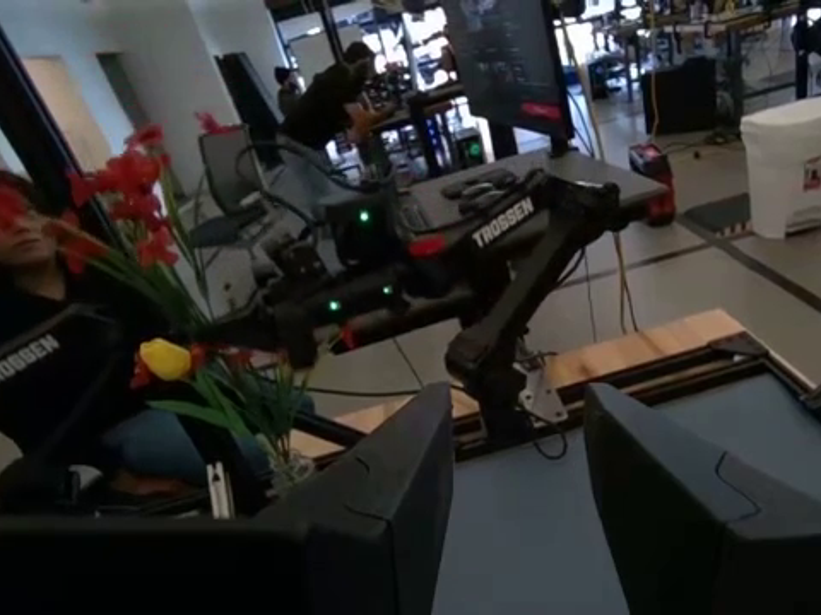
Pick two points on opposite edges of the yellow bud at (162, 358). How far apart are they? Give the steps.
Physical size ≈ 5.0 cm
Opposite edges: (140, 347), (189, 372)
Apparent size = √((189 − 140)² + (372 − 347)²) = 55 px
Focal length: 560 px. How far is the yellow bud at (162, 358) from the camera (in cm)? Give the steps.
Distance = focal length × physical size / apparent size = 560 × 5.0 / 55 = 50.9 cm
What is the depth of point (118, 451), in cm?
81.3
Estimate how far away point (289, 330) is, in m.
0.51
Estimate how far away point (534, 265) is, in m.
0.71
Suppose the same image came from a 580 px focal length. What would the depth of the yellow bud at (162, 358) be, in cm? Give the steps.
Distance = focal length × physical size / apparent size = 580 × 5.0 / 55 = 52.7 cm
